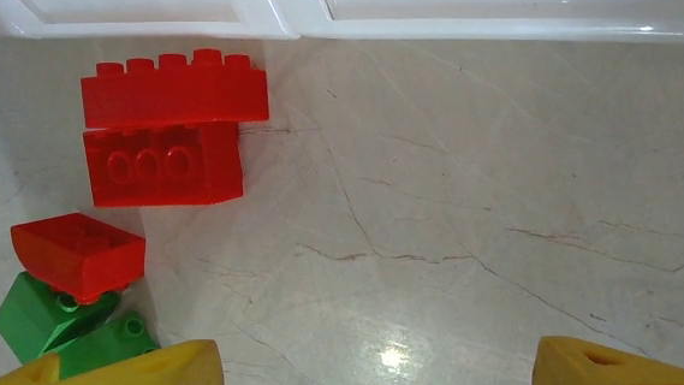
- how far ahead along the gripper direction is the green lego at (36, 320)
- 0.093 m.
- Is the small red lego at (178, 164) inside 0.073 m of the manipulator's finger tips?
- Nope.
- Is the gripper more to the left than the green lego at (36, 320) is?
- Nope.
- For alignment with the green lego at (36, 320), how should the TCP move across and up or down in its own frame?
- Left by 0.151 m / down by 0.074 m.
